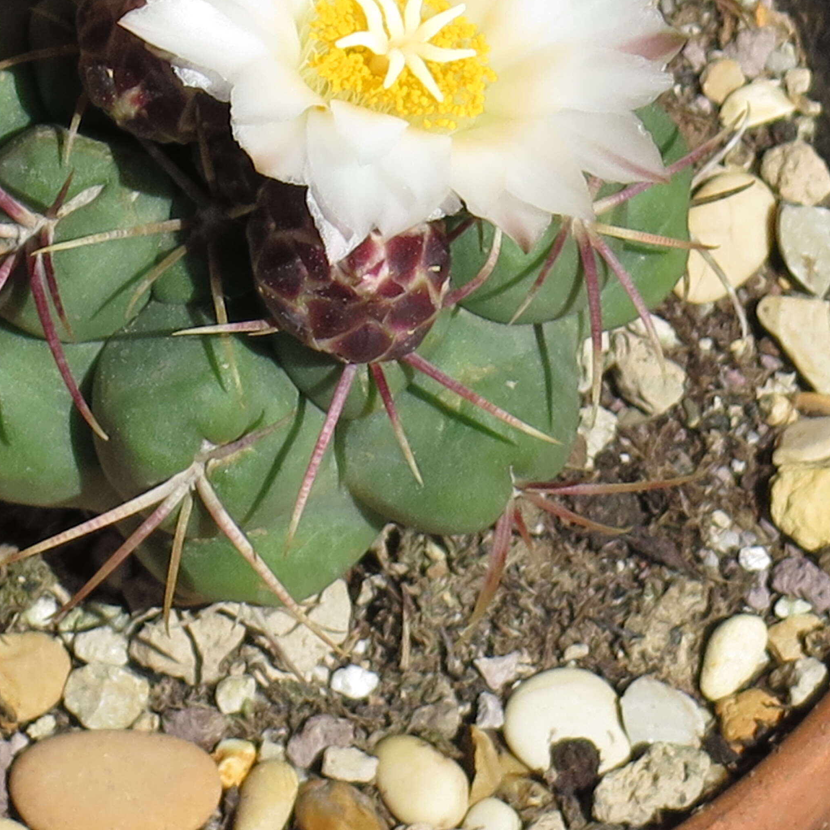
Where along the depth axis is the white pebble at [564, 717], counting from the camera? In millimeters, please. 261
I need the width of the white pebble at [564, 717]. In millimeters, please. 11
